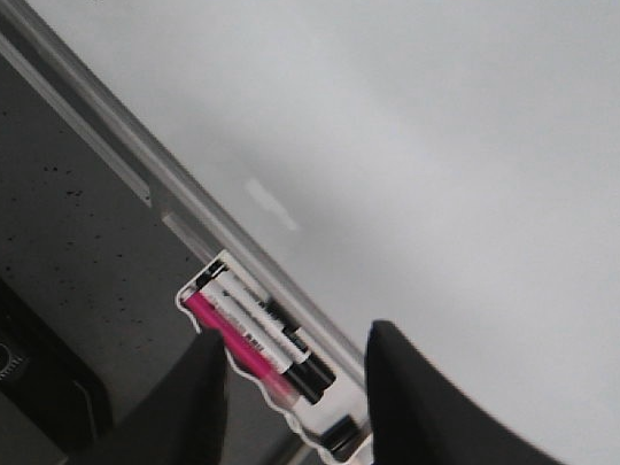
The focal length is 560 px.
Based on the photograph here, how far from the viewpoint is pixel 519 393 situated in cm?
29.8

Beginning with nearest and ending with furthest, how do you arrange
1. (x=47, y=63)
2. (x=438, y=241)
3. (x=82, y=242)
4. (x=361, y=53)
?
(x=361, y=53) < (x=438, y=241) < (x=47, y=63) < (x=82, y=242)

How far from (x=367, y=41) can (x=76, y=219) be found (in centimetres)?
100.2

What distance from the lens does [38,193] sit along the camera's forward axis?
1100mm

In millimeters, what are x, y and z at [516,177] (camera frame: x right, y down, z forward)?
(86, -23, 237)

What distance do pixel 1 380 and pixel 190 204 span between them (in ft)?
2.356

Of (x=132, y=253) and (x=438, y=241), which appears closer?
(x=438, y=241)

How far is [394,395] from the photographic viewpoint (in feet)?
0.327

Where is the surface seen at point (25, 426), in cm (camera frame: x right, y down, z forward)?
(-41.6, 28.3, 83.3)

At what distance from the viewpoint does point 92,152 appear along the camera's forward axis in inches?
44.98

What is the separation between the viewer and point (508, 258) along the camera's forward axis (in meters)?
0.259

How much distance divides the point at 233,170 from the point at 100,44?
103 millimetres

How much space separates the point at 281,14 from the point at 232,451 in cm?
103.1

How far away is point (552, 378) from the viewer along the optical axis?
0.282m

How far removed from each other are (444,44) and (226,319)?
1.052ft

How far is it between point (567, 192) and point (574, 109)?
35mm

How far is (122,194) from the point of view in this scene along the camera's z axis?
1145mm

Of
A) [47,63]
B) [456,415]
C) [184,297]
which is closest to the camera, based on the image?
[456,415]

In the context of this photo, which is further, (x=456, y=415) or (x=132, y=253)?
(x=132, y=253)

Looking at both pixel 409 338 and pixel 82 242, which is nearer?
pixel 409 338

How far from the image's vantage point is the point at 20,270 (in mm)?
1070

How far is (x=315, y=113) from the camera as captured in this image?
0.885 ft

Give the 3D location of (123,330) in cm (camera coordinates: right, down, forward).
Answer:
(-36.5, 19.0, 110.3)
